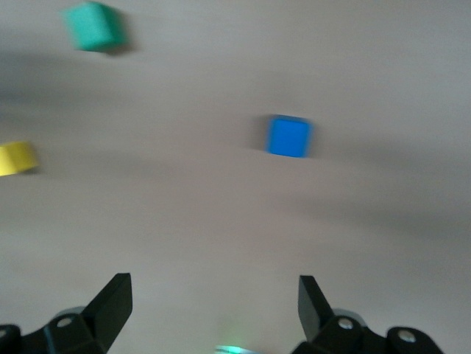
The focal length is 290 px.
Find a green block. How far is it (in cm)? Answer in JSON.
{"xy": [93, 23], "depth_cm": 37.0}
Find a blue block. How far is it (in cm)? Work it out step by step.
Pixel: (290, 132)
Endpoints: (268, 132), (309, 139)
Apparent span = √((309 − 268)² + (139 − 132)²) = 42 px
True span ≈ 5.6 cm
Distance = focal length × true span ÷ apparent span = 290 × 5.6 ÷ 42 = 38.7 cm
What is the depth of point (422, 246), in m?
0.47
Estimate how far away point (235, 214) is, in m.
0.50
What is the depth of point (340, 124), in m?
0.42
